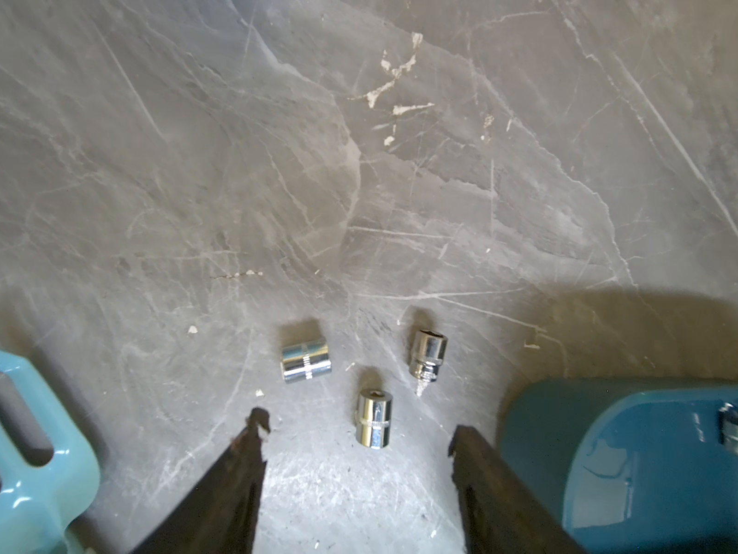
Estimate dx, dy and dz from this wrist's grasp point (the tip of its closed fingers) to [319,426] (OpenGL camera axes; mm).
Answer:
(-25, -34, -87)

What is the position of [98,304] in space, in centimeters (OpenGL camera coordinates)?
(-14.1, -1.3, -15.4)

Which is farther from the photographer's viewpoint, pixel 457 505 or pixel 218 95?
pixel 457 505

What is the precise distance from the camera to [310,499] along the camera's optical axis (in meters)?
0.181

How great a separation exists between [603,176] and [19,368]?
37.2cm

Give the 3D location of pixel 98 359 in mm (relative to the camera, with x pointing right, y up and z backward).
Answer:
(-140, -40, -154)

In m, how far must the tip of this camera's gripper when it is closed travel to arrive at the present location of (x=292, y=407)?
0.094

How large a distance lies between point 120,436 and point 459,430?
17.2 centimetres

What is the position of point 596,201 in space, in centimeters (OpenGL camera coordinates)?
(16.8, 5.3, -23.7)

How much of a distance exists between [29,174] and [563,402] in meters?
0.309

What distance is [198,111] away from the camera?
167 mm

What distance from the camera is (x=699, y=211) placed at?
0.864 ft

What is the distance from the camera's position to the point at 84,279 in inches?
5.99

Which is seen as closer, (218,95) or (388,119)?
(218,95)

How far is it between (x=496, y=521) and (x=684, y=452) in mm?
284

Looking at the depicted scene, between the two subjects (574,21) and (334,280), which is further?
(574,21)

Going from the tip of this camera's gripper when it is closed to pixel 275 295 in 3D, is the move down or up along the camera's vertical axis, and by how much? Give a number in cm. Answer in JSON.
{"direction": "up", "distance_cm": 3.8}

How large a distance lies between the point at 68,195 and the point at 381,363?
0.623 ft

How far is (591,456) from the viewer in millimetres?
227

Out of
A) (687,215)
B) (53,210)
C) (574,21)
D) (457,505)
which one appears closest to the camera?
(53,210)

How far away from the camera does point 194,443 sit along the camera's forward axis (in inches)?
6.51

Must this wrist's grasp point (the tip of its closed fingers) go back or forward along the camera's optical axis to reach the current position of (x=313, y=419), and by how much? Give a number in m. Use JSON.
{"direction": "forward", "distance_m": 0.086}

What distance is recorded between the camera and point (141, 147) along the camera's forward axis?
159mm

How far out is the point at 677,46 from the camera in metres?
0.262

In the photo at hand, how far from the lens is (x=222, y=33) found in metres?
0.170

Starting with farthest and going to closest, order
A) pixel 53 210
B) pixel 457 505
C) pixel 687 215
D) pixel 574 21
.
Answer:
pixel 687 215 → pixel 574 21 → pixel 457 505 → pixel 53 210

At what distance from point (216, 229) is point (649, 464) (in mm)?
336
